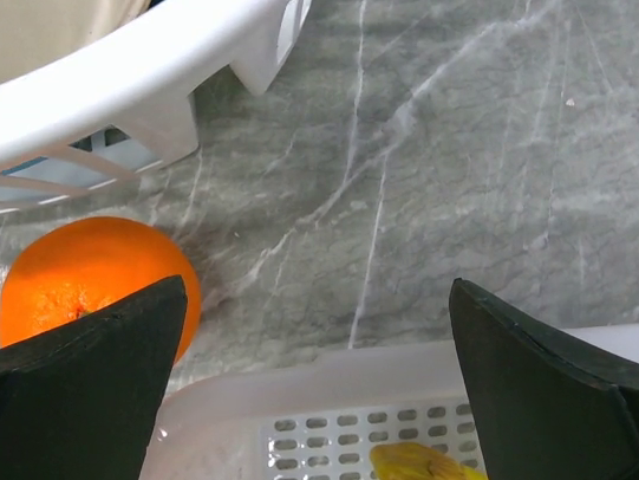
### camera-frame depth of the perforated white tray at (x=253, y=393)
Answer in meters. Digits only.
0.148

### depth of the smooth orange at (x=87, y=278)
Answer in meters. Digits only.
0.172

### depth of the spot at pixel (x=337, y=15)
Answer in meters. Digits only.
0.253

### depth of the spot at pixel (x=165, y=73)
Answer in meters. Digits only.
0.084

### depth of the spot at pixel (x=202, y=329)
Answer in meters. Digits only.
0.238

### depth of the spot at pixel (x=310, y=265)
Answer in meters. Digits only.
0.245

